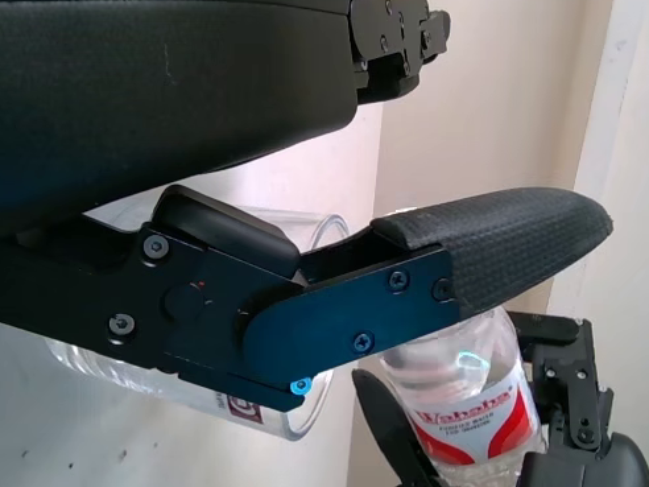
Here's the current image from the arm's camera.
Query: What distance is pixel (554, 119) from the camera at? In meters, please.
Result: around 0.595 meters
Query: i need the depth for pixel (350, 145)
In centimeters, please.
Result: around 51.4 centimeters
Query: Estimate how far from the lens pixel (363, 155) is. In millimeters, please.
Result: around 568 millimeters
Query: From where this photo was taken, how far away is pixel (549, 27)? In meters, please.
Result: around 0.569 meters
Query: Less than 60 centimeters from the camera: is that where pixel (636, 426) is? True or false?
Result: false
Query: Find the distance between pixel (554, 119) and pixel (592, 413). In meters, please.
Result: around 0.468 meters
